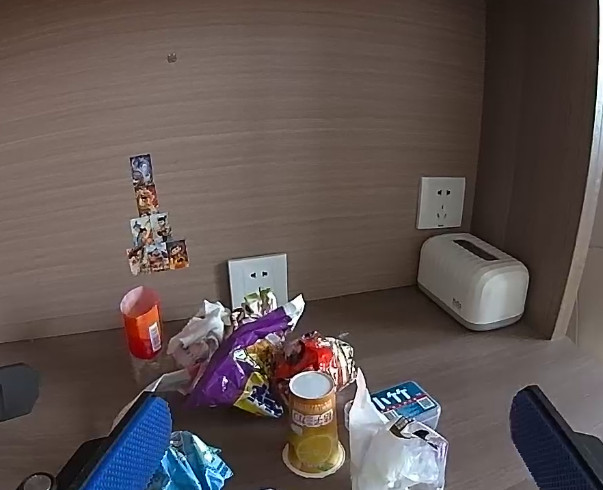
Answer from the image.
I want to know how far the blue box at pixel <407, 402> is from the camera.
Options: 85 centimetres | 56 centimetres | 38 centimetres
38 centimetres
Which of these is closer to the viewer: the surface at <72, 329> or the surface at <206, 22>?
Options: the surface at <206, 22> | the surface at <72, 329>
the surface at <206, 22>
Tell me if the surface at <193, 441> is farther away than the surface at <122, 366>.
Options: Yes | No
No
